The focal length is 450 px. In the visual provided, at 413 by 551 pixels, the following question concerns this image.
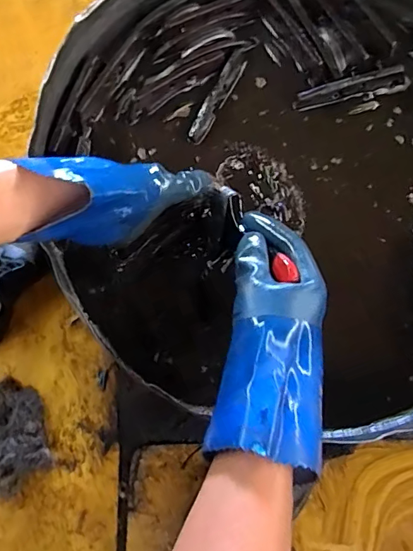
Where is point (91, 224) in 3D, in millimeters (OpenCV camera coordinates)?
(-98, -44, 391)

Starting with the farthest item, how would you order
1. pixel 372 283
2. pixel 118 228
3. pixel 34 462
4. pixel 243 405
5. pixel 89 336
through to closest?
pixel 89 336 → pixel 34 462 → pixel 372 283 → pixel 118 228 → pixel 243 405

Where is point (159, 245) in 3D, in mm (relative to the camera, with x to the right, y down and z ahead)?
(-52, -33, 504)

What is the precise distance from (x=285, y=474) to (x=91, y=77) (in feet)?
1.535

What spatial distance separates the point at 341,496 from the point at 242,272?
0.585 meters

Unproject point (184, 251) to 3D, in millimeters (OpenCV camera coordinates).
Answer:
(-24, -27, 506)

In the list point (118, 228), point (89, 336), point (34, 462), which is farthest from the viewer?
point (89, 336)

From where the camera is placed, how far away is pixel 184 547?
0.282m

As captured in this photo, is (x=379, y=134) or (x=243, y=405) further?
(x=379, y=134)

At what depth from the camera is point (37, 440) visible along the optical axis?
2.487 feet

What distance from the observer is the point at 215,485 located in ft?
0.995

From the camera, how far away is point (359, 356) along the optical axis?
19.67 inches

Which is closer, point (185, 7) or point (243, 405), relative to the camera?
point (243, 405)

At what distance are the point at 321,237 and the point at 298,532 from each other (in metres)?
0.536

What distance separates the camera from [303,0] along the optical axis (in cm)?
59.3

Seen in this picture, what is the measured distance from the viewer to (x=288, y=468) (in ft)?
0.975

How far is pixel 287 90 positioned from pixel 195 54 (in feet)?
0.399

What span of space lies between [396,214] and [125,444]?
1.888ft

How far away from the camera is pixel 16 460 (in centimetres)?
73.5

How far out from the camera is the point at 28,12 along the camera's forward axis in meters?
1.003

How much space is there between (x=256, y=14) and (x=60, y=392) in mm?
673

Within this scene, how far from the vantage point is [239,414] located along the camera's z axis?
1.008 feet

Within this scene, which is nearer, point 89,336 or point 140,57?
point 140,57
